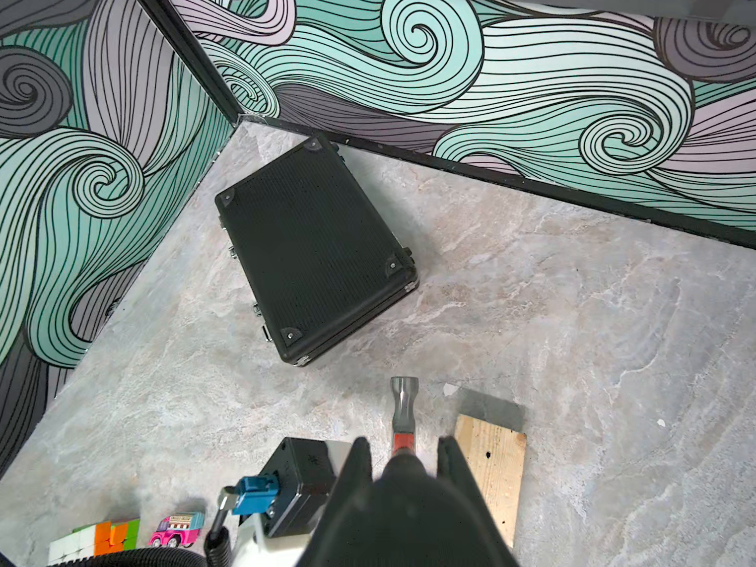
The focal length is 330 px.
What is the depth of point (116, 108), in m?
0.547
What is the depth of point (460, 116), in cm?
52.2
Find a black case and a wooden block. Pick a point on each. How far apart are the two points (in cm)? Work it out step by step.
Black case: at (329, 267), depth ≈ 46.9 cm
Wooden block: at (491, 446), depth ≈ 37.5 cm
Difference in the image plane ≈ 27.4 cm
Depth difference = 46.9 − 37.5 = 9.4 cm
Total distance = √(difference in the image plane² + depth difference²) = √(27.4² + 9.4²) = 29.0 cm
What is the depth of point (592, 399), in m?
0.417
